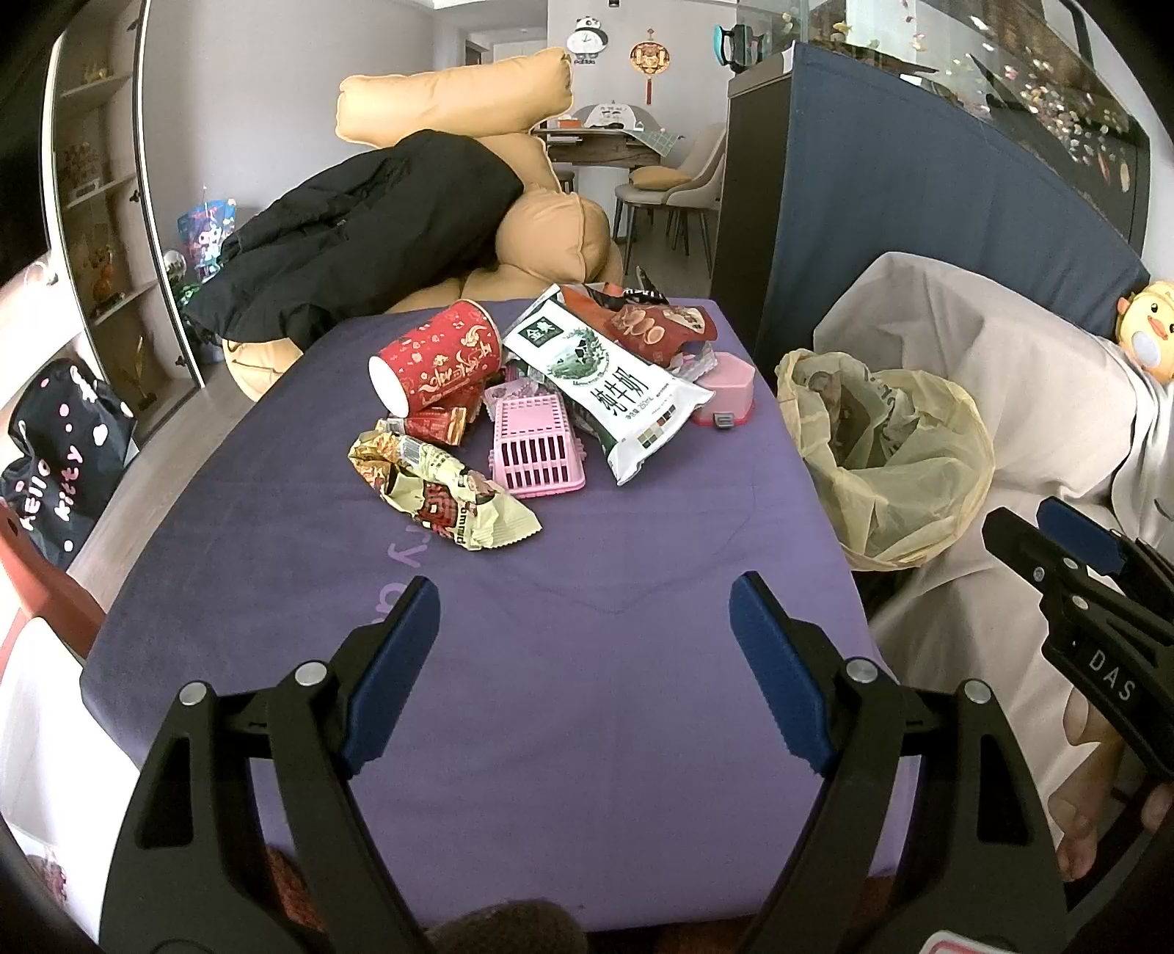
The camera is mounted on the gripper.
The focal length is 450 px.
Say someone nudges the blue partition straight toward the middle of the picture. Would it slide right or left? Return JSON. -> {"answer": "left"}
If this shot were displayed unmirrored, unlike a selfie preview, is the white milk pouch on the left or right of the black coat? Return JSON. -> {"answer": "right"}
Moving the black coat and the crumpled wrapper only sideways so that one eclipses the other as seen from the camera, which does the eclipsing, the black coat or the crumpled wrapper? Return JSON. -> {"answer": "the crumpled wrapper"}
If the photo were rotated 90 degrees clockwise, which would be further left: the white milk pouch or the black coat? Return JSON. -> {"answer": "the white milk pouch"}
A list sorted from nearest to farthest from the camera puts the black coat before the red paper cup. Is that order wrong or correct? Return JSON. -> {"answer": "wrong"}
The arm sets a ruler down so it separates the black coat from the white milk pouch. Which side of the ruler is the white milk pouch on in the image, left or right? Return JSON. -> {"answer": "right"}
